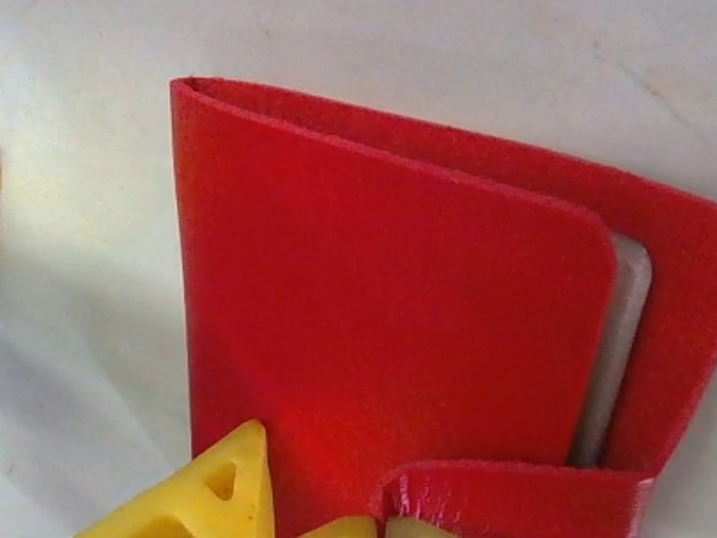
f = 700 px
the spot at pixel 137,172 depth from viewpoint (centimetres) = 13.4
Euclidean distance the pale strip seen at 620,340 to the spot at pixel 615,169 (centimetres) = 2.1
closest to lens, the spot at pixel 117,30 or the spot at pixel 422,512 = spot at pixel 422,512
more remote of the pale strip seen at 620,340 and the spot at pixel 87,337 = spot at pixel 87,337
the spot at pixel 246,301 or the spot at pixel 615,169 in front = spot at pixel 615,169
